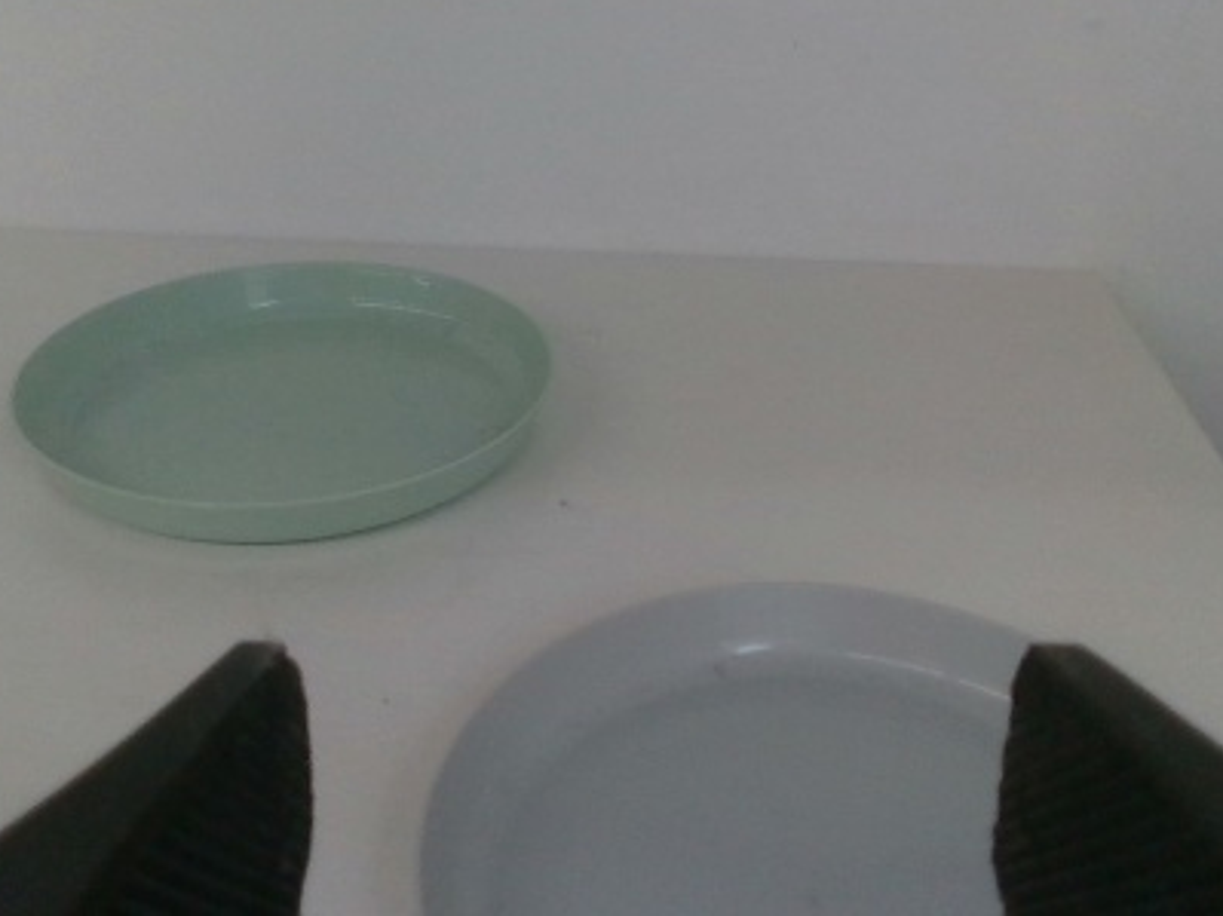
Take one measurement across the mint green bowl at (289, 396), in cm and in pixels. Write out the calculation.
Real span ≈ 18.0 cm
Edges: (13, 418), (543, 389)
Apparent span = √((543 - 13)² + (418 - 389)²) = 531 px
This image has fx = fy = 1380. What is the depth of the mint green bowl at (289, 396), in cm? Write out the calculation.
Distance from the camera = focal length · real span / apparent span = 1380 · 18.0 / 531 = 46.8 cm
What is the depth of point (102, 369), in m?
0.518
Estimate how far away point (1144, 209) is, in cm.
62.6
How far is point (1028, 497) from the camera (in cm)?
46.6
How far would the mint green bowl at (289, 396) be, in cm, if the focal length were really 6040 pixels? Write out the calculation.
Distance from the camera = focal length · real span / apparent span = 6040 · 18.0 / 531 = 204.7 cm
